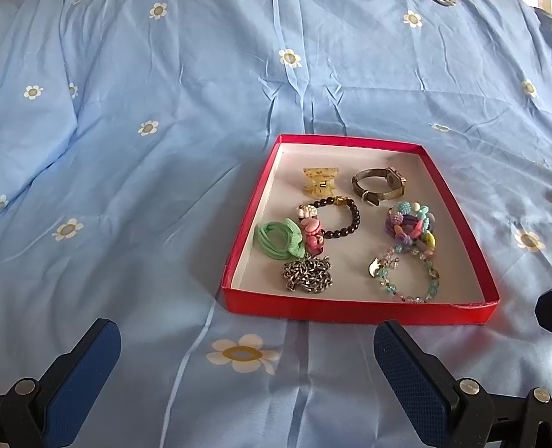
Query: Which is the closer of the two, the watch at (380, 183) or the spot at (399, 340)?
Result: spot at (399, 340)
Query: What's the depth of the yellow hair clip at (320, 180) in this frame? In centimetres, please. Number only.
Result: 33.3
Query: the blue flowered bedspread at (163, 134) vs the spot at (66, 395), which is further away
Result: blue flowered bedspread at (163, 134)
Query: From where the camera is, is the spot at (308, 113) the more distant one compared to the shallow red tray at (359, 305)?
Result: yes
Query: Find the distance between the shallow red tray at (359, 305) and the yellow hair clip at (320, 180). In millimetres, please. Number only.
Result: 176
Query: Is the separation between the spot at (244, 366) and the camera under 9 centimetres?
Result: no
